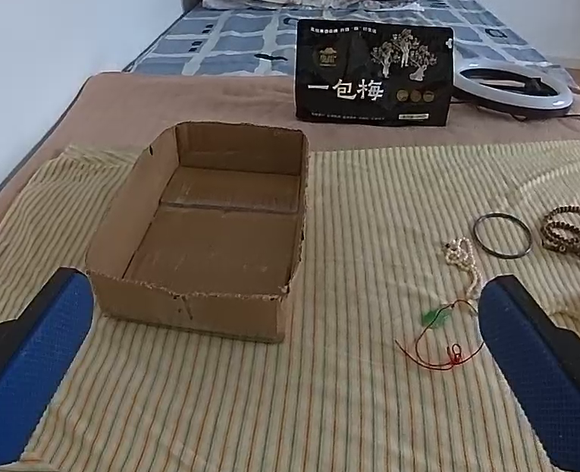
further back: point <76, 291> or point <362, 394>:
Point <362, 394>.
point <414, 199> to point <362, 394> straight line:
26.2 cm.
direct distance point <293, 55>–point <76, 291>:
91.7 cm.
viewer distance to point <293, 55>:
93.1 cm.
